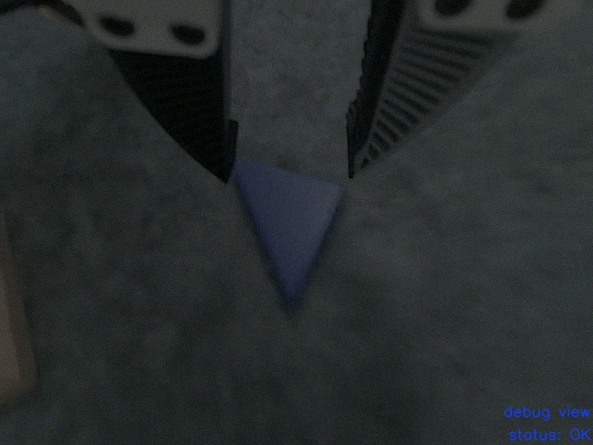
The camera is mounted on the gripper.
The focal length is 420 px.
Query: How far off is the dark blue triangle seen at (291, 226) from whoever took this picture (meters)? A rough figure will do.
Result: 0.15
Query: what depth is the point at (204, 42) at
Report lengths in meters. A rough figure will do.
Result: 0.07
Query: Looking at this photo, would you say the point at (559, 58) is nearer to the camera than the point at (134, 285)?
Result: no
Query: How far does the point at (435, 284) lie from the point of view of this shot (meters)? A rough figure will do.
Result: 0.14
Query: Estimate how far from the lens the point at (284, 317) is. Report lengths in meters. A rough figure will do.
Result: 0.14
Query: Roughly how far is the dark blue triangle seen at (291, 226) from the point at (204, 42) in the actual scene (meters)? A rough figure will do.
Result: 0.08
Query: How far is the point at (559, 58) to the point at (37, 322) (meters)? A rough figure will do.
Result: 0.23
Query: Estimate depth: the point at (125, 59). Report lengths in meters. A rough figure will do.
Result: 0.08
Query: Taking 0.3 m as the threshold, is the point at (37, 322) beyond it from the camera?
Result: no
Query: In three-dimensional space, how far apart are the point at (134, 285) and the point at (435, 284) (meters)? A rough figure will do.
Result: 0.10
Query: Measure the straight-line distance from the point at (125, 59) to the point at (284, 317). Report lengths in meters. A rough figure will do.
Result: 0.09
